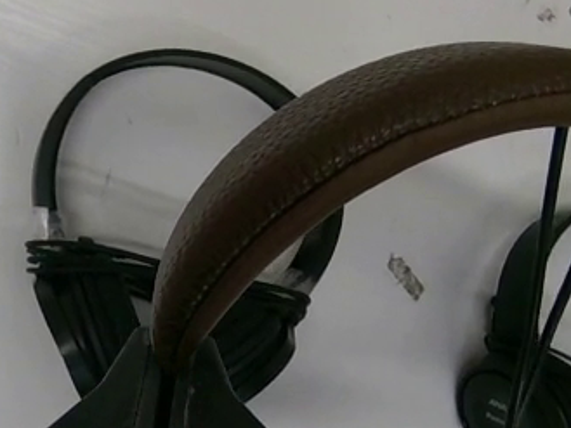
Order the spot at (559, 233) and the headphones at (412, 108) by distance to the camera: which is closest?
the headphones at (412, 108)
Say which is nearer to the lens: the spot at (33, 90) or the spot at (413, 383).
the spot at (33, 90)
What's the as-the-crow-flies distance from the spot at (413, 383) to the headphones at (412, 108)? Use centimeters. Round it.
approximately 31 centimetres
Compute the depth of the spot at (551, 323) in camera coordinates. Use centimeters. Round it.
approximately 38 centimetres
